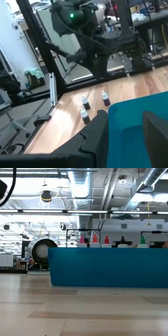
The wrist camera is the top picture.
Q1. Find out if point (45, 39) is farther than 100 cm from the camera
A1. no

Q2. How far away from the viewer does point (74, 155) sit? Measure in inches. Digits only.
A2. 1.5

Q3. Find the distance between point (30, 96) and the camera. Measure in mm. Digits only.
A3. 888

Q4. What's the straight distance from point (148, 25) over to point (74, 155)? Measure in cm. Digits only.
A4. 125.9

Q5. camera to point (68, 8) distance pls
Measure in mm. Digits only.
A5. 426

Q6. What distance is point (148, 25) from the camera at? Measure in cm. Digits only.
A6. 113.9

